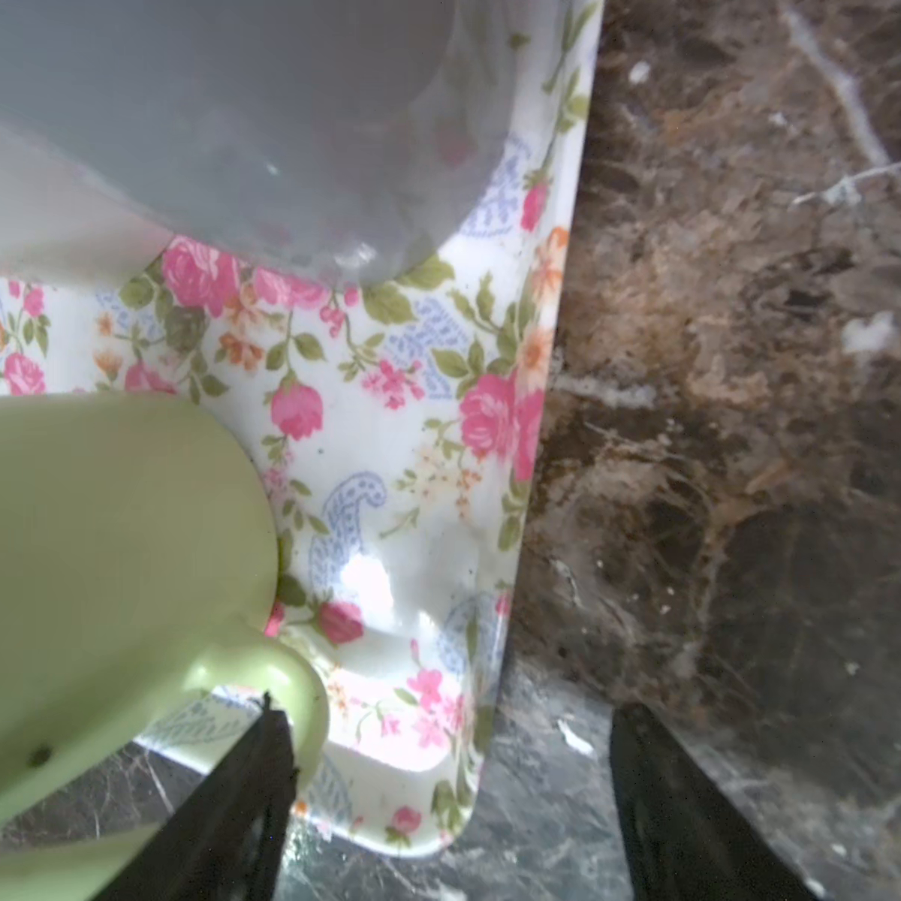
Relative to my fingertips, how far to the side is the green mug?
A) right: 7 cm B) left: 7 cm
B)
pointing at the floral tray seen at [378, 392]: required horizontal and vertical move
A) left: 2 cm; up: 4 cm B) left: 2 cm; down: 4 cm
A)
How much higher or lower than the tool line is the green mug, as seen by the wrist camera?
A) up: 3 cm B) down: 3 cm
A)
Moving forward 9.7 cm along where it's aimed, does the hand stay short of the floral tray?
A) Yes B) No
B)
